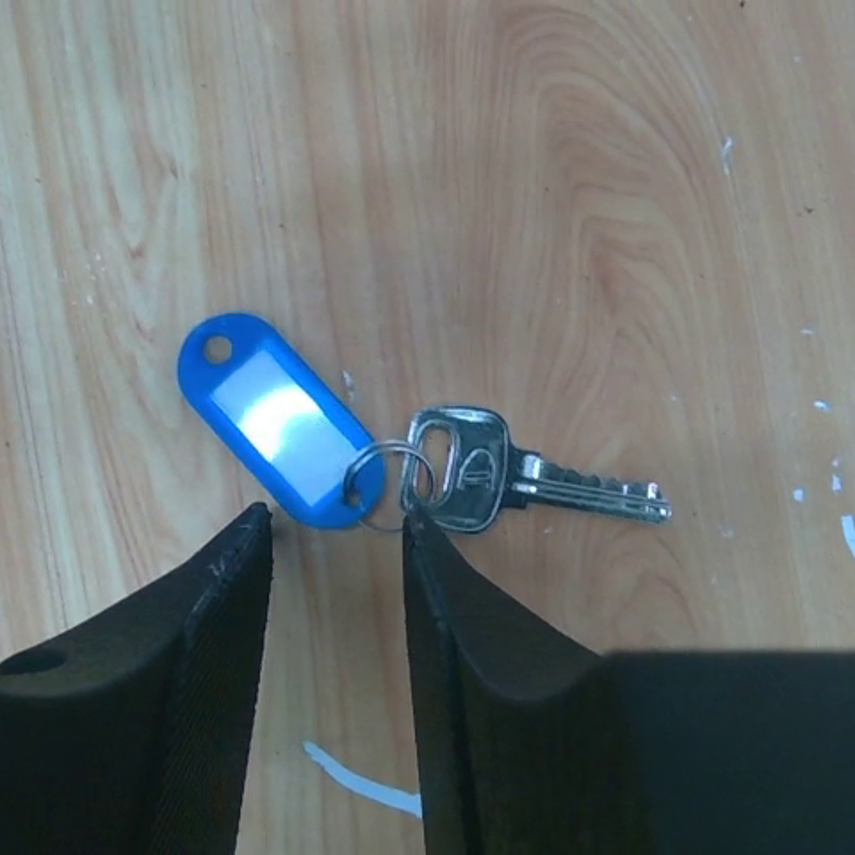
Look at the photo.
end effector tip to the blue tag located at (269, 408) distance (m)	0.026
